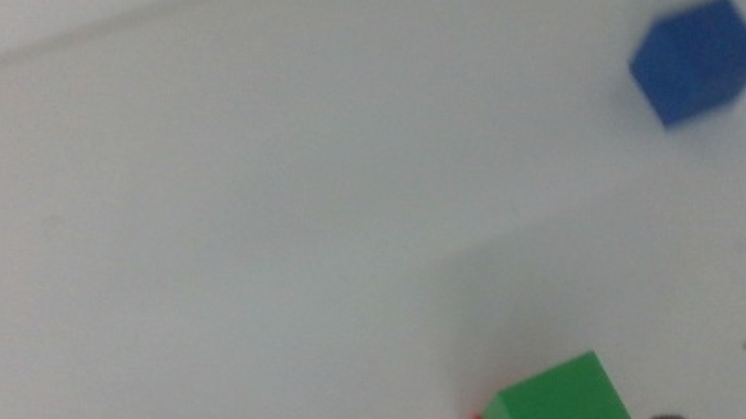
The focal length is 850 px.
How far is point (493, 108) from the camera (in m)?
0.569
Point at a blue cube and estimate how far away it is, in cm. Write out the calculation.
Pixel: (701, 57)
Opposite edges: (669, 15), (724, 105)
Span in the image = sqrt((724 - 669)^2 + (105 - 15)^2) = 105 px
Actual span ≈ 6.6 cm
Distance = focal length * actual span / span in the image = 850 * 6.6 / 105 = 53.4 cm
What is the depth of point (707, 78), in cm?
48.9
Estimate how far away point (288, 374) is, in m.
0.493
